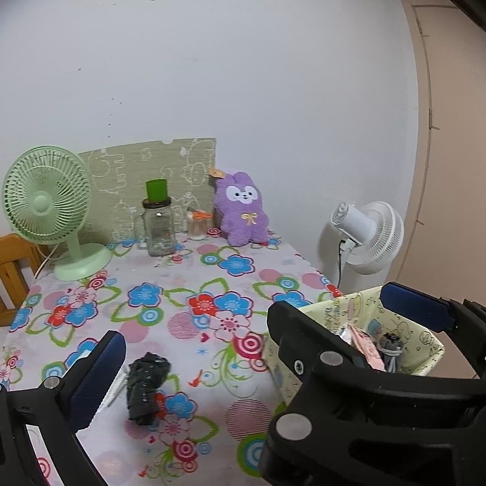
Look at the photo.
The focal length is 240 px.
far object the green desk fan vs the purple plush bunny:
The purple plush bunny.
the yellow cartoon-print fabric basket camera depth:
30.6 centimetres.
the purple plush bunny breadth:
11.7 centimetres.
